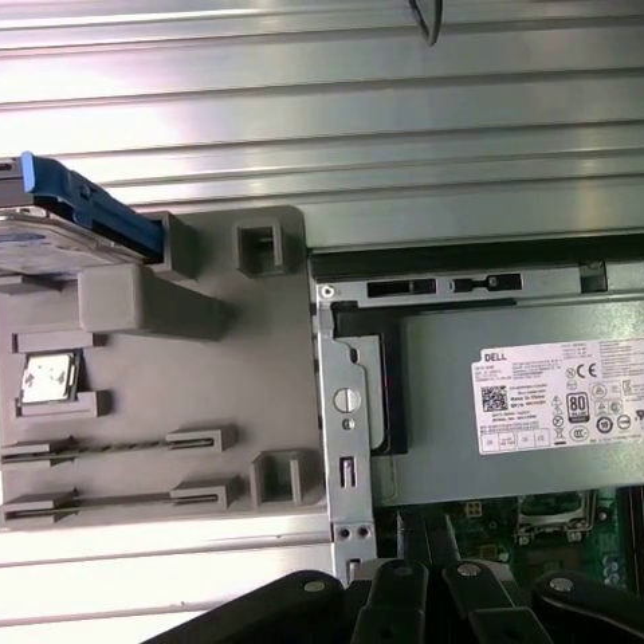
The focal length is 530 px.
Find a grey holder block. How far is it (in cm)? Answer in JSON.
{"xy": [122, 298], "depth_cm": 22.7}
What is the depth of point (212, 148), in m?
0.379
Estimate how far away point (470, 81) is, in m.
0.385
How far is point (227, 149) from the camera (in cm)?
37.9
